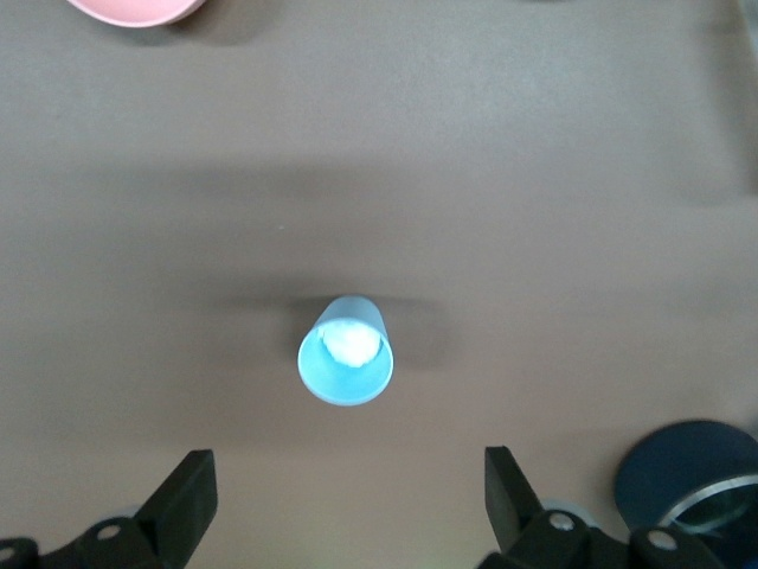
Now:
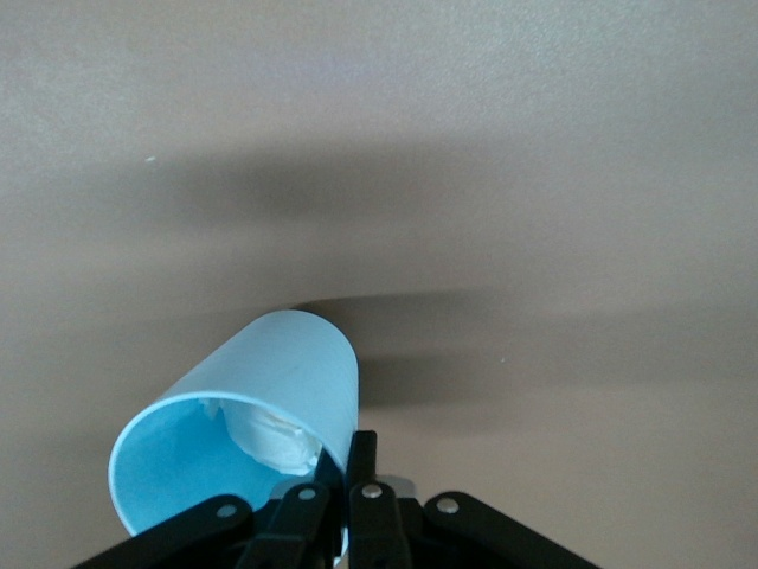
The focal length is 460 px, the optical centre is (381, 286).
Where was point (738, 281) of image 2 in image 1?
[539, 312]
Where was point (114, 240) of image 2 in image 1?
[258, 257]
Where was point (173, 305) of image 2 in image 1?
[279, 292]
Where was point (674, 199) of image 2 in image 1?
[513, 274]
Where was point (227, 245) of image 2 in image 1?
[314, 268]
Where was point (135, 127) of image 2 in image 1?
[283, 210]
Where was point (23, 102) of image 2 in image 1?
[233, 191]
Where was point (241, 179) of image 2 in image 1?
[327, 239]
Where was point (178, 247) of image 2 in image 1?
[289, 265]
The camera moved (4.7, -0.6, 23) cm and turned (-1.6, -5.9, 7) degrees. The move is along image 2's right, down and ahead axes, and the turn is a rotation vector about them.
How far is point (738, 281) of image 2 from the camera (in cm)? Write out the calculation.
In image 1: (539, 312)
Lens distortion: small
Without the rotation = (539, 312) rotated by (1.6, 5.9, -7) degrees = (595, 277)
Parallax in x = 595 − 738 = -143 px
Pixels from centre = 595 − 381 = 214 px
Depth = (focal length × move right − pixels from centre × move ahead) ÷ parallax = (460 × 4.7 − 214 × 23) ÷ (-143) = (2162 − 4922) ÷ (-143) = -2760 ÷ (-143) = 19.3 cm
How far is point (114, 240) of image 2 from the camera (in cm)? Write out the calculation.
In image 1: (258, 257)
Lens distortion: small
Without the rotation = (258, 257) rotated by (1.6, 5.9, -7) degrees = (304, 257)
Parallax in x = 304 − 114 = 190 px
Pixels from centre = 304 − 381 = -77 px
Depth = (focal length × move right − pixels from centre × move ahead) ÷ parallax = (460 × 4.7 − (-77) × 23) ÷ 190 = (2162 − (-1771)) ÷ 190 = 3933 ÷ 190 = 20.7 cm
